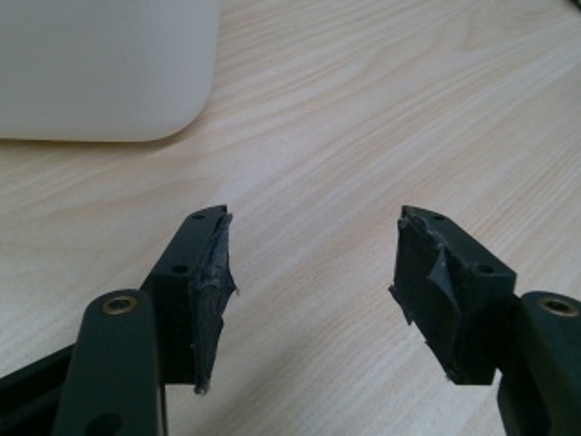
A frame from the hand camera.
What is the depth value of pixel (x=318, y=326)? 146 mm
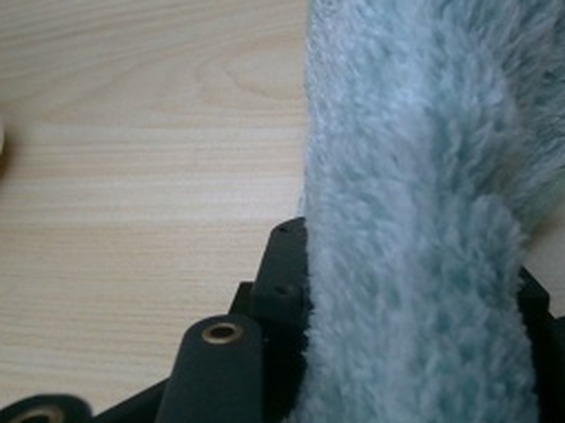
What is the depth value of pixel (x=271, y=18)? 200 mm
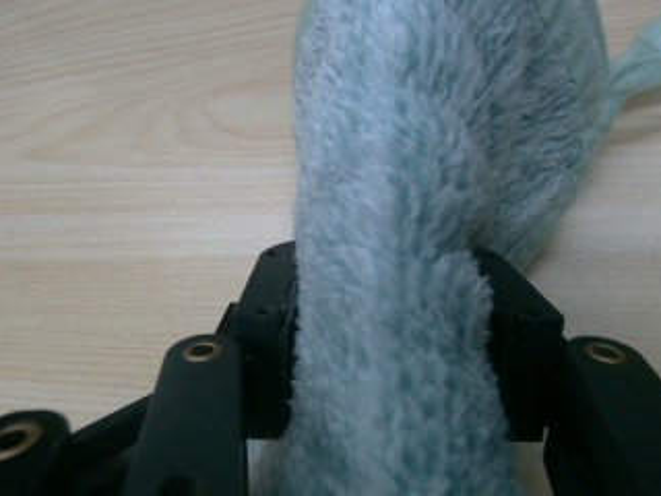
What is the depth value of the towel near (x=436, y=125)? 69 mm
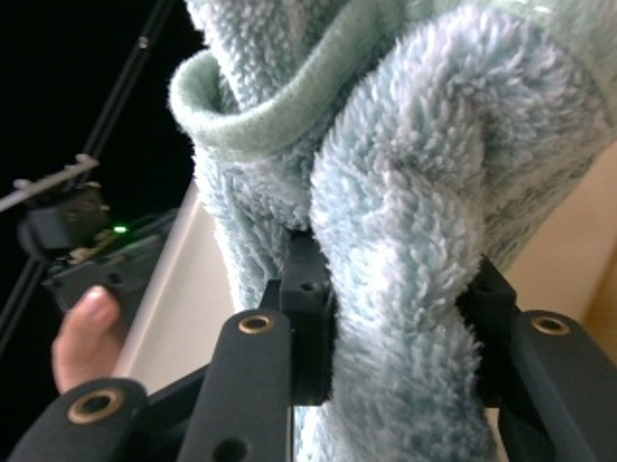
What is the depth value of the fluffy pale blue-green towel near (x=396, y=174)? 66 mm
